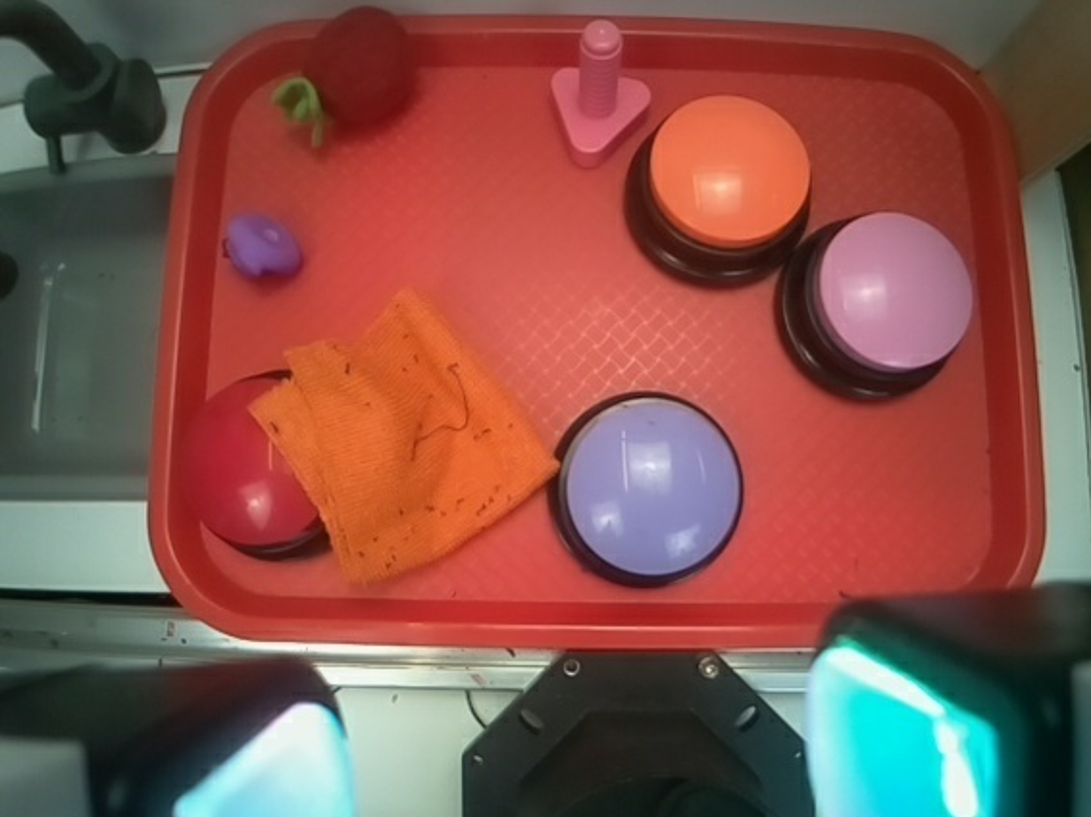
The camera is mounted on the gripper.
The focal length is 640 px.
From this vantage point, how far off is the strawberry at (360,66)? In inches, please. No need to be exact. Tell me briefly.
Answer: The estimated depth of the strawberry at (360,66) from the camera is 11in.
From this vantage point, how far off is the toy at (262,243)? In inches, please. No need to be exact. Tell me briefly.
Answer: The estimated depth of the toy at (262,243) from the camera is 11in.
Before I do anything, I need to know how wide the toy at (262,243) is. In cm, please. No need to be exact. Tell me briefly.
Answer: The toy at (262,243) is approximately 3cm in width.
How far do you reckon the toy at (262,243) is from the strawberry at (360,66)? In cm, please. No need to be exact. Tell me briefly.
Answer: Straight-line distance, the toy at (262,243) to the strawberry at (360,66): 9cm.
